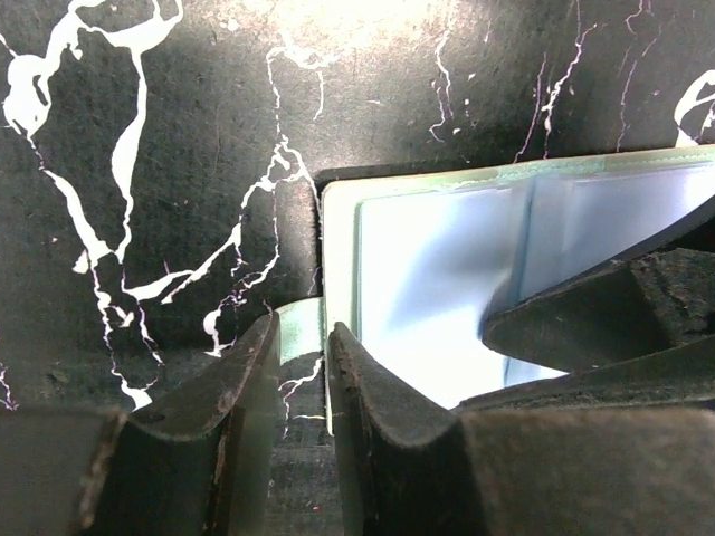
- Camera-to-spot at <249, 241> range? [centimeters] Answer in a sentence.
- The spot at <249, 241> has a depth from the camera of 15.4 cm.
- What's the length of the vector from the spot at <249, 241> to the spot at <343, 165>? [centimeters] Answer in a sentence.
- As the crow flies, the spot at <249, 241> to the spot at <343, 165> is 3.8 cm.
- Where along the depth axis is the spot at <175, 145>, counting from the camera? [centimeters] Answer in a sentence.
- The image puts the spot at <175, 145> at a depth of 13.6 cm.
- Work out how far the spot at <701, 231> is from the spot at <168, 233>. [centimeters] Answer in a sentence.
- As the crow flies, the spot at <701, 231> to the spot at <168, 233> is 15.4 cm.
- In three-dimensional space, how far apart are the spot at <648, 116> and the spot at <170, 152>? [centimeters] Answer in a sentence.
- As the crow flies, the spot at <648, 116> to the spot at <170, 152> is 16.2 cm.
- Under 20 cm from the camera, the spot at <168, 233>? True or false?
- True
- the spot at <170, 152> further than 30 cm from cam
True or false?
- False
